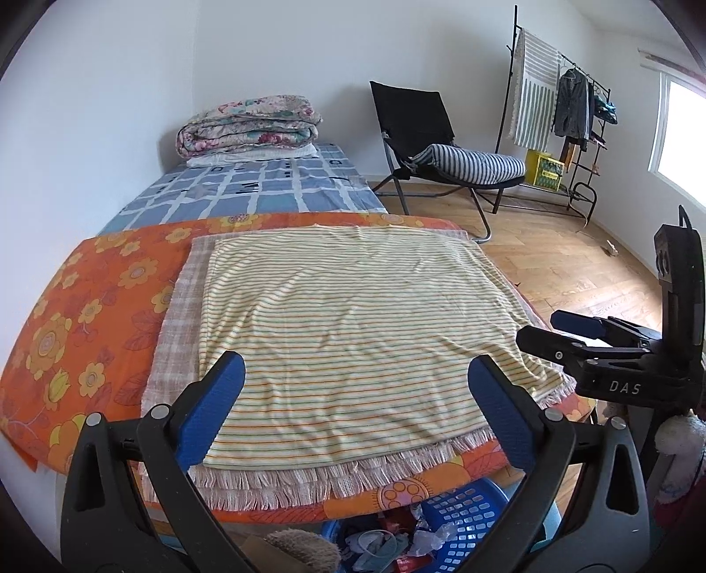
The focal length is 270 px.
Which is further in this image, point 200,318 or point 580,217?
point 580,217

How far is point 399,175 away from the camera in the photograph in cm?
123.6

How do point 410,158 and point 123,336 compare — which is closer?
point 123,336

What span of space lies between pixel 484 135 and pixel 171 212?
2.150 metres

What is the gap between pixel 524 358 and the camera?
1.164 ft

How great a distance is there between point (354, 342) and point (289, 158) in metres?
1.173

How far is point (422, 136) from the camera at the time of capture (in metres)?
1.461

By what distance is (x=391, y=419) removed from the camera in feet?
0.907

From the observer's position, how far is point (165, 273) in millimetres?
441

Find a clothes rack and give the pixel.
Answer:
(509, 73)

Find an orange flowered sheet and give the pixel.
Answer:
(88, 309)

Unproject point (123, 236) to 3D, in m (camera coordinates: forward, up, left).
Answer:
(0.548, 0.118, 0.645)

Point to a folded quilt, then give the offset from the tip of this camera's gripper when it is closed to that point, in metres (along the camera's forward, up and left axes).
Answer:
(252, 126), offset (0.976, 0.776, 0.497)

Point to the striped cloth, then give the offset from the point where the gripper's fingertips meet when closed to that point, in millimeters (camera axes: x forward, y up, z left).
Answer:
(353, 318), offset (264, -23, 1)

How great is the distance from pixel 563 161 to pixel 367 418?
257.5 cm

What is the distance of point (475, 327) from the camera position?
40.6 centimetres

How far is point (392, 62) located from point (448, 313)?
182.0 cm

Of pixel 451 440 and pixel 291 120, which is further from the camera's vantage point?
pixel 291 120

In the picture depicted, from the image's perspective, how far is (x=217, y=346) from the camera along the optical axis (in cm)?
31.6

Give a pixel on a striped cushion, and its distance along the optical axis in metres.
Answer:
[472, 165], 0.985 metres

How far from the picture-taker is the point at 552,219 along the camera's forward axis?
184.6 cm

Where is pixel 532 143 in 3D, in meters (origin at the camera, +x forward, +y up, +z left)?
(1.534, 1.013, -1.340)

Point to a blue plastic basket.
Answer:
(463, 507)
